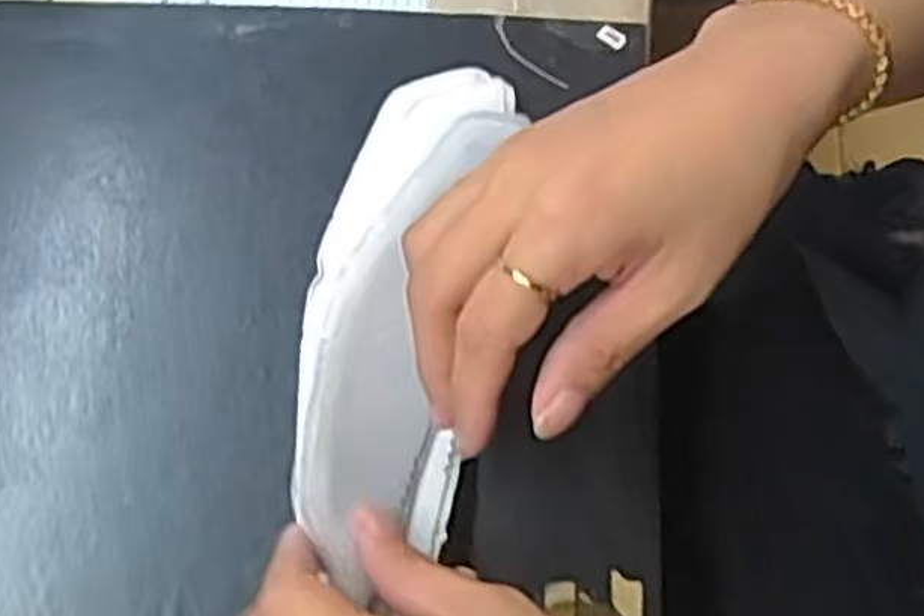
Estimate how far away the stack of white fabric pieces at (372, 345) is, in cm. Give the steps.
Edges: (459, 68), (356, 602)
Actual size ≈ 19.4 cm
Apparent size = √((459 − 356)² + (602 − 68)²) = 544 px
Focal length ≈ 1010 px
Distance = focal length × actual size / apparent size = 1010 × 19.4 / 544 = 36.0 cm
